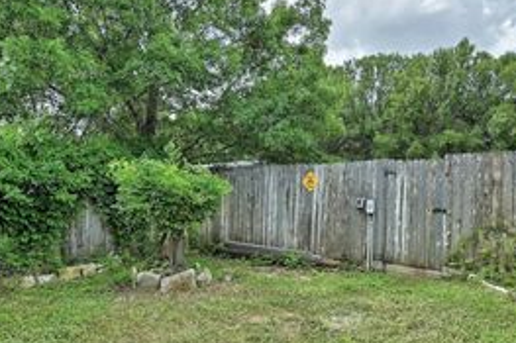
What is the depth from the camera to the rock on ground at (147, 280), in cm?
468.0
